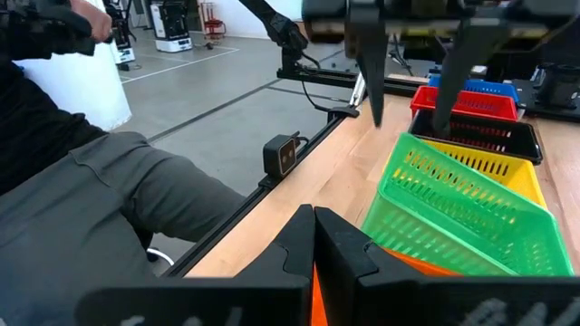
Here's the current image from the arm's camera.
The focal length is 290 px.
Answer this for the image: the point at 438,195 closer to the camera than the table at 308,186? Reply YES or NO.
YES

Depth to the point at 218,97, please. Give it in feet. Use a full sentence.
The distance between the camera and the point at 218,97 comes out to 9.5 feet.

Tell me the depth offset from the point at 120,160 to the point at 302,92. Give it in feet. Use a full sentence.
In this image, the point at 302,92 is behind the point at 120,160 by roughly 7.7 feet.

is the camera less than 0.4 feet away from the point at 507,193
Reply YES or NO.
NO

